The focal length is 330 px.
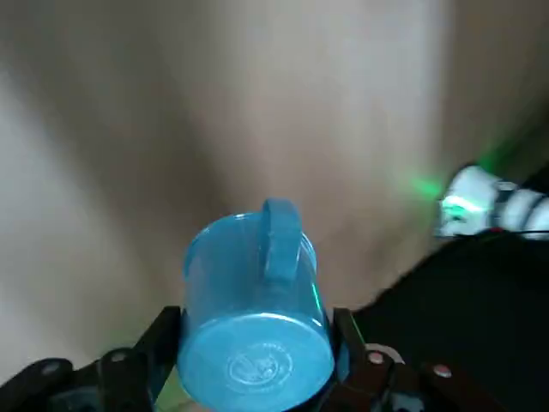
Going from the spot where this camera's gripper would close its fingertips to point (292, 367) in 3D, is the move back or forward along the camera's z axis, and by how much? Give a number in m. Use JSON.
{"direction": "back", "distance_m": 0.026}

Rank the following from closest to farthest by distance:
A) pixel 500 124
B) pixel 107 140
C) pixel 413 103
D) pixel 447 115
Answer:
pixel 107 140, pixel 413 103, pixel 447 115, pixel 500 124

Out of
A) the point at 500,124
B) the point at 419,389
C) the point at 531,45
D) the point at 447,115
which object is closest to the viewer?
the point at 419,389

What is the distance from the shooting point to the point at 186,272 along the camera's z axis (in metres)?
0.162

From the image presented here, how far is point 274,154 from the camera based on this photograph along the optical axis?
563 mm

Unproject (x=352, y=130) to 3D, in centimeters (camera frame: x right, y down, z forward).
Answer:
(14.6, -15.3, 63.8)

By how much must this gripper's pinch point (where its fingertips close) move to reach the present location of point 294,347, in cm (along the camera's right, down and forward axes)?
(1.5, 0.1, -3.0)

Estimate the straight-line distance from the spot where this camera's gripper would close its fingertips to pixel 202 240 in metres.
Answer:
0.047

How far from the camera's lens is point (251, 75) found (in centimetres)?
48.2

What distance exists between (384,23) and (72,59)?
0.489m

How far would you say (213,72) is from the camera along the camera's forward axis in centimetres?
45.1

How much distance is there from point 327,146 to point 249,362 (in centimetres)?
53.4

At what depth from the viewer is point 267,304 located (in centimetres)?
12.4

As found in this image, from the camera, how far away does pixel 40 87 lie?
0.357 m

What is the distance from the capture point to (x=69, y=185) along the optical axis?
412mm

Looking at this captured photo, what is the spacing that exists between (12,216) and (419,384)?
0.465 metres

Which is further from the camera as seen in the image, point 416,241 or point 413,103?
point 416,241

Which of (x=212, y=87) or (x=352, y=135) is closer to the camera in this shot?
(x=212, y=87)

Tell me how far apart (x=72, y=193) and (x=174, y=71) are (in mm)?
202

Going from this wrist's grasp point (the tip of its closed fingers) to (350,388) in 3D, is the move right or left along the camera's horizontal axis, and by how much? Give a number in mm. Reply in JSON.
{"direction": "right", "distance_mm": 27}

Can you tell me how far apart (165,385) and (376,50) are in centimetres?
66.5

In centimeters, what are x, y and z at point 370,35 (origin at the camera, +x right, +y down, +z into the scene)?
(16.2, -30.1, 56.7)

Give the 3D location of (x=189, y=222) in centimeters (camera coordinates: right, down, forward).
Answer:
(-13.7, 1.9, 52.7)

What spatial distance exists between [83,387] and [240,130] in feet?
1.473

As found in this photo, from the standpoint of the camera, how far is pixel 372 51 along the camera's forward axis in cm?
58.6

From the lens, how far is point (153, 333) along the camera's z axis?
120mm

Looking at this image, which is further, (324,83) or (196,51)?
(324,83)
